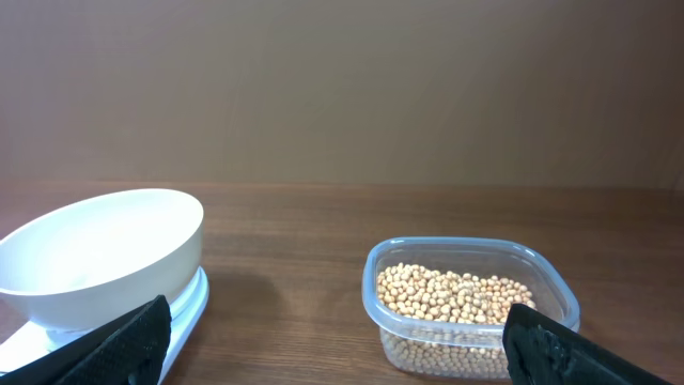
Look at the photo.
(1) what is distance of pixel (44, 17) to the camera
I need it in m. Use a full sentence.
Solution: Seen from the camera, pixel (44, 17) lies at a depth of 0.560 metres.
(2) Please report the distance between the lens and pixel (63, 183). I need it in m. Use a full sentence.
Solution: Pixel (63, 183) appears at a camera distance of 0.671 metres.
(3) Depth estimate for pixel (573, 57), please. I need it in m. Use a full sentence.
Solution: From the look of it, pixel (573, 57) is 0.519 metres from the camera.
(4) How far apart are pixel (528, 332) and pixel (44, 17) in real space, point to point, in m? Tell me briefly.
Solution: Straight-line distance, pixel (528, 332) to pixel (44, 17): 0.778 metres.
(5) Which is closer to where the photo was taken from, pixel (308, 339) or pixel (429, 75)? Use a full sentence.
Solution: In this photo, of pixel (308, 339) and pixel (429, 75), the one closer to the camera is pixel (308, 339).
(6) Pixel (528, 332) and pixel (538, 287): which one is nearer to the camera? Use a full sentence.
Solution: When pixel (528, 332) and pixel (538, 287) are compared by distance to the camera, the closer is pixel (528, 332).
